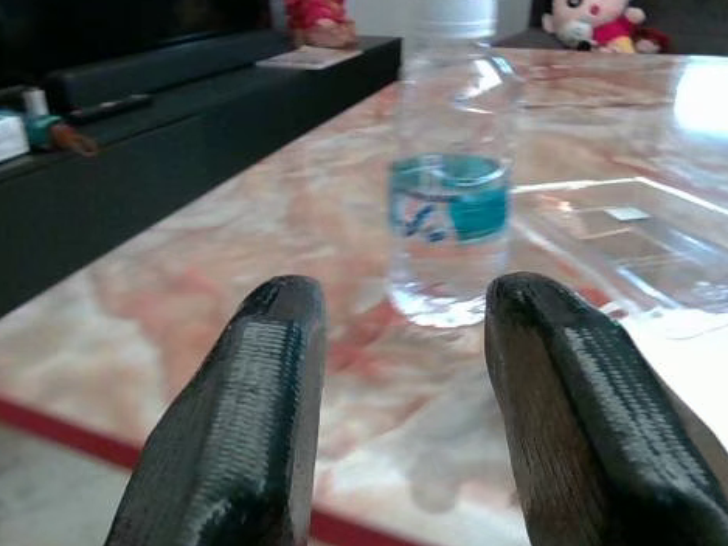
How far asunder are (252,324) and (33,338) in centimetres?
26.0

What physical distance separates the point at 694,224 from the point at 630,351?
0.323 metres

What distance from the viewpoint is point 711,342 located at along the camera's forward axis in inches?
9.83

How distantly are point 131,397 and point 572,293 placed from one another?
20.9 centimetres

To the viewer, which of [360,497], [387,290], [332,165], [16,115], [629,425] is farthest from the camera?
[16,115]

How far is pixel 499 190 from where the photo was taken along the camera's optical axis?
0.261m

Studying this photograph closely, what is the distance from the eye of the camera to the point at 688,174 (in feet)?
1.456

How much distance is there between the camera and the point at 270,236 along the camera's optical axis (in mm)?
379

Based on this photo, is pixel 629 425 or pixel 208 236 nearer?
pixel 629 425

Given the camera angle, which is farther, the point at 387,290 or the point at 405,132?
the point at 387,290

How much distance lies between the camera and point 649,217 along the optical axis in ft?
1.175

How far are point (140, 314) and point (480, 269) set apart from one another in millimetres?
164

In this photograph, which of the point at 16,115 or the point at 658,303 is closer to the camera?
the point at 658,303

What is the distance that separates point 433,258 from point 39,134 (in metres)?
0.958

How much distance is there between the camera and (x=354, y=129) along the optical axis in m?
0.581

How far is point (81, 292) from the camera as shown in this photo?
326mm

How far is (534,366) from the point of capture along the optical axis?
0.251 feet

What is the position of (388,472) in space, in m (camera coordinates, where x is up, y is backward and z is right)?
(-0.066, -0.211, 0.008)

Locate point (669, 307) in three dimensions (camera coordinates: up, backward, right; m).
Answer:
(-0.015, -0.272, 0.134)

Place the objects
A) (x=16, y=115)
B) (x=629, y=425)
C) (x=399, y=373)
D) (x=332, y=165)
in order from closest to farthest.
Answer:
(x=629, y=425)
(x=399, y=373)
(x=332, y=165)
(x=16, y=115)

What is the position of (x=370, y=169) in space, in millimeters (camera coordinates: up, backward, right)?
(80, -480, 5)

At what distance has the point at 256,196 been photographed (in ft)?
1.444
